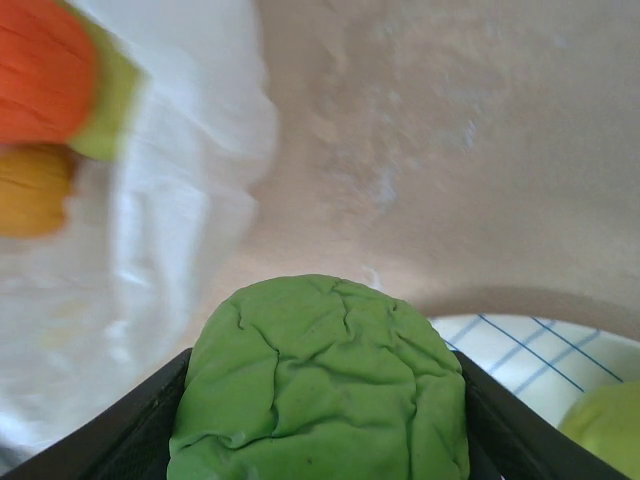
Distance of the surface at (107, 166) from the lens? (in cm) 23.9 cm
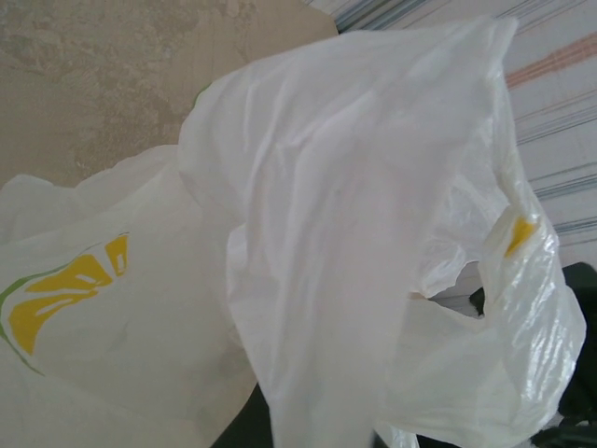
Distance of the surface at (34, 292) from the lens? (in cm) 24.3 cm
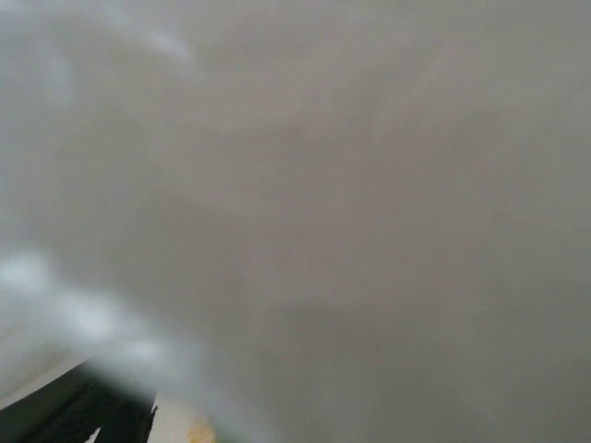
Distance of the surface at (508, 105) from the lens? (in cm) 18.7 cm
